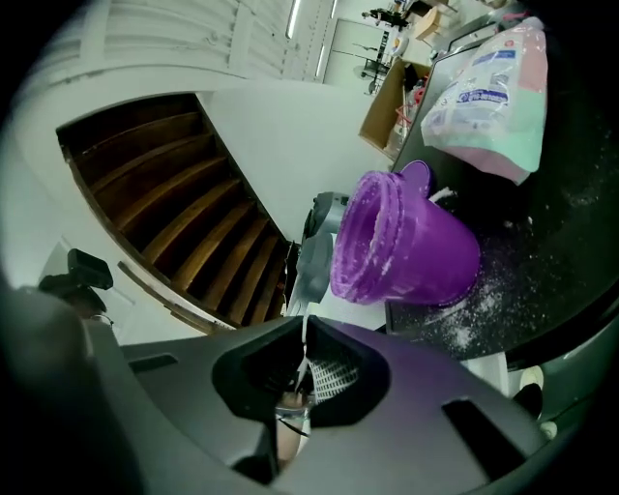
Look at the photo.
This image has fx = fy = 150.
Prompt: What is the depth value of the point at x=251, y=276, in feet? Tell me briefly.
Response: It's roughly 4.7 ft from the lens.

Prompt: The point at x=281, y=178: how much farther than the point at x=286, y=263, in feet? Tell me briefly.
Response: Just about 2.7 ft.

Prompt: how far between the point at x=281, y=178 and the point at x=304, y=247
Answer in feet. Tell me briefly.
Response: Close to 3.7 ft.

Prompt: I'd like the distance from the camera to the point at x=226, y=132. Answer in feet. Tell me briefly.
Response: Around 3.8 ft.

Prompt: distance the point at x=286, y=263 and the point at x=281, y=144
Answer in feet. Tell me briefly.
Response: That's roughly 4.1 ft.

